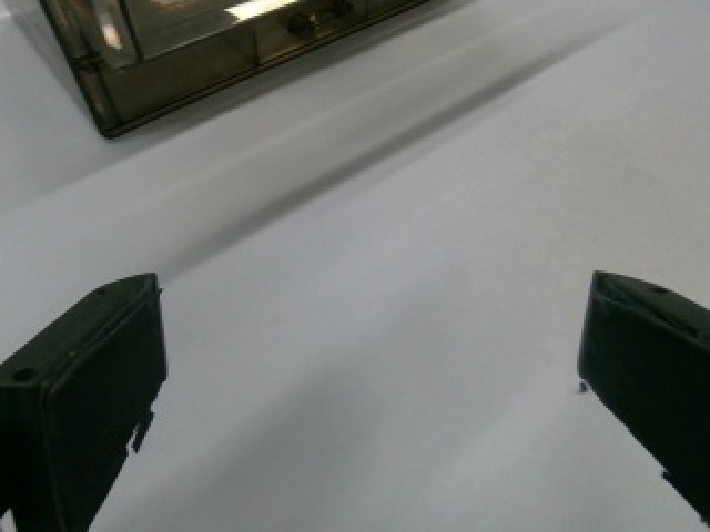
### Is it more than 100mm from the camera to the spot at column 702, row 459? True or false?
False.

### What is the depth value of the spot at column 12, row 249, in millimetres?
Looks like 172mm.

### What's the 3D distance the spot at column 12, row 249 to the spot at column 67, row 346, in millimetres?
I'd say 141mm.

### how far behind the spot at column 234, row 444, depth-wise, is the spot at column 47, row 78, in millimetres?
91mm farther.

